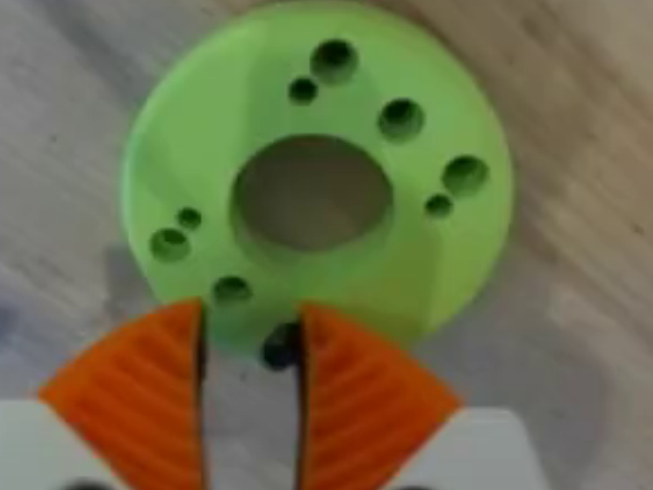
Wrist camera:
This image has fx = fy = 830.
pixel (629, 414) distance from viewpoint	237 millimeters
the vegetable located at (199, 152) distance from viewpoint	183 millimeters
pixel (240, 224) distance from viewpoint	202 millimeters
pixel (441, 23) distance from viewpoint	188 millimeters
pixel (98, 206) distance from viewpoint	206 millimeters
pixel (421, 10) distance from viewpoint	187 millimeters
